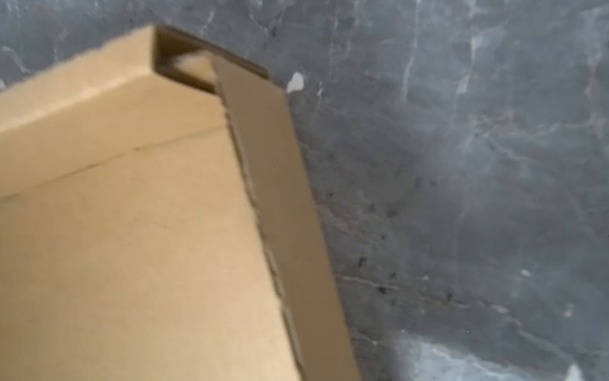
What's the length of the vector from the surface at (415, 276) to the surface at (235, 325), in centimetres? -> 6.1 centimetres
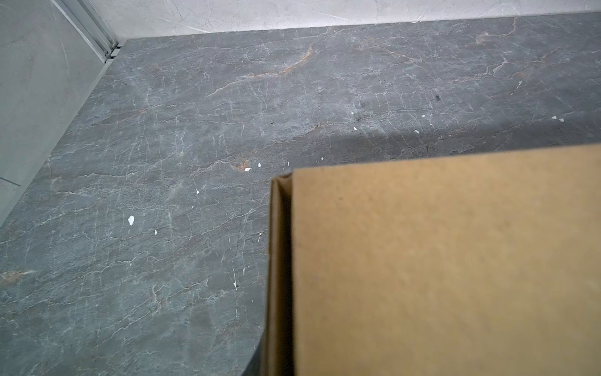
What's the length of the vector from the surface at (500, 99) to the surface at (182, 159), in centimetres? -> 40.4 centimetres
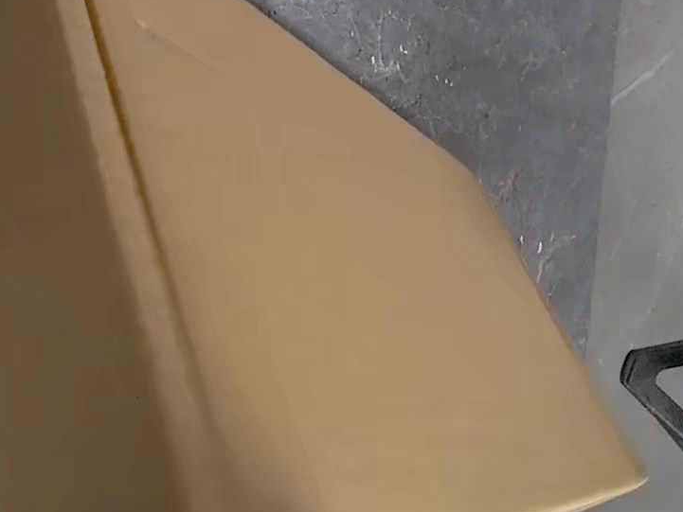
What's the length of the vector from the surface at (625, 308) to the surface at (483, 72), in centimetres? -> 41.7 centimetres
